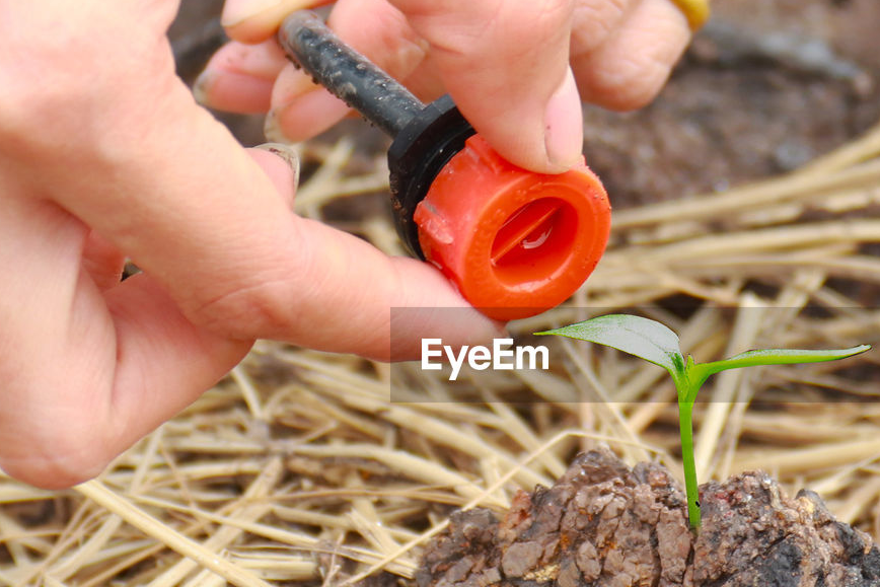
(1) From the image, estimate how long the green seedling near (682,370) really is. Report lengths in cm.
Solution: 5.0 cm
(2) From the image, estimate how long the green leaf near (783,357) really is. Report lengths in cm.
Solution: 2.5 cm
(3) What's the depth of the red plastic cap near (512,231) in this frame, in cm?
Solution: 28.4 cm
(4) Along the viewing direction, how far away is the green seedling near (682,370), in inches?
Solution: 10.4 in
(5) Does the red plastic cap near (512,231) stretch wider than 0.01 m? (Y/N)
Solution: Y
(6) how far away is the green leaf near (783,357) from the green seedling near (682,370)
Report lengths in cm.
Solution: 2.2 cm
